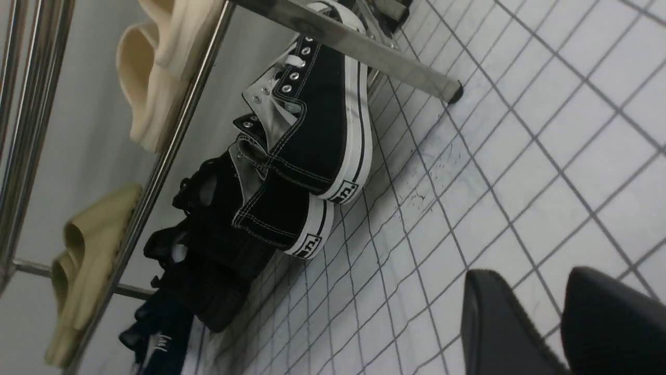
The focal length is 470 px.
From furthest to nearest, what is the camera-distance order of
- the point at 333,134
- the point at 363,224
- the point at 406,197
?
the point at 363,224 → the point at 406,197 → the point at 333,134

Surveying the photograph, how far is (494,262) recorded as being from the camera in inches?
13.19

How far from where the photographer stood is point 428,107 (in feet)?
1.589

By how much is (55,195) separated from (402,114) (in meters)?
0.786

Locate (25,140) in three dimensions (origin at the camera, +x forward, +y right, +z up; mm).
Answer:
(603, -405, 71)

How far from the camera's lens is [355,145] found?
15.82 inches

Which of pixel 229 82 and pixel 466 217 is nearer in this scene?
pixel 466 217

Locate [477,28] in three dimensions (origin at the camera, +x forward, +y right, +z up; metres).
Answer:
(0.452, 0.129, 0.160)

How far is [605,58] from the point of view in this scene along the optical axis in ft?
1.001

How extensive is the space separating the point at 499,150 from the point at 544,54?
0.255ft

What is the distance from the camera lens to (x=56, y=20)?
20.32 inches

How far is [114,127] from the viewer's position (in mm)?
900

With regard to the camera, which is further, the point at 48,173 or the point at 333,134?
the point at 48,173

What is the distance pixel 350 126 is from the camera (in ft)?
1.340

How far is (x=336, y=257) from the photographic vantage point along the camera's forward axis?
1.813 ft

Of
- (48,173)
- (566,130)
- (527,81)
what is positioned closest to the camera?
(566,130)

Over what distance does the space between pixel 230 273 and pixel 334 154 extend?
243mm

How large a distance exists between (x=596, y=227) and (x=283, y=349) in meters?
0.423

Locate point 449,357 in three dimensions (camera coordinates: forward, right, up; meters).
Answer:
(0.340, 0.077, -0.116)

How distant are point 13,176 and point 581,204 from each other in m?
0.681

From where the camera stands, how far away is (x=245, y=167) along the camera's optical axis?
0.475m

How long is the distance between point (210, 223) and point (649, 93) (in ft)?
1.371

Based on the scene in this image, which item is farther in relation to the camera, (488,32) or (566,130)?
(488,32)
